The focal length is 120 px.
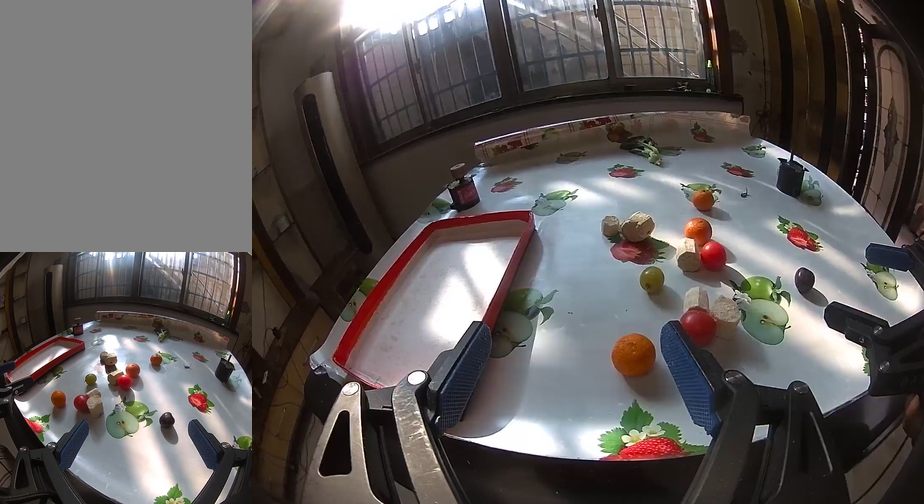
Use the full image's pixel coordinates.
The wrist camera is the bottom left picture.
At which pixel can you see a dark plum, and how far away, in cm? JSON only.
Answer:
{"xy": [166, 419], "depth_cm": 18.6}

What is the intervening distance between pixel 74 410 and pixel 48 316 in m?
2.125

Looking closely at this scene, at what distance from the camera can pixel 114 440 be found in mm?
178

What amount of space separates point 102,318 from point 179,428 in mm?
757

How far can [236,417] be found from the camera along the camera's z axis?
0.192 m

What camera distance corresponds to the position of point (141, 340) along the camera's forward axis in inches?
19.86

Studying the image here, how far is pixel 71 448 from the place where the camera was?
0.071 m

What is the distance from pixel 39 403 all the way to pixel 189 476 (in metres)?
0.337

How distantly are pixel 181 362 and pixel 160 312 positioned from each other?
116.2 centimetres

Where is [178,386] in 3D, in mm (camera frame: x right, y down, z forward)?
(133, 20, 283)

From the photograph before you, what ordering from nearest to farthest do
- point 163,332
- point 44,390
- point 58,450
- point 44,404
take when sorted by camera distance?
point 58,450 → point 44,404 → point 44,390 → point 163,332

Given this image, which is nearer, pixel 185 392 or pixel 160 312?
pixel 185 392

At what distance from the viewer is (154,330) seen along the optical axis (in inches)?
25.51

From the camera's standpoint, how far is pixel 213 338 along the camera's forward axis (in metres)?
0.559

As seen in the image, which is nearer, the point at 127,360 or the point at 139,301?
the point at 127,360

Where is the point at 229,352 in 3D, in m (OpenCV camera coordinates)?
(0.563, -0.156, 0.461)

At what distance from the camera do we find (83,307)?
1.675 m

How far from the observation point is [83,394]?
0.257 meters
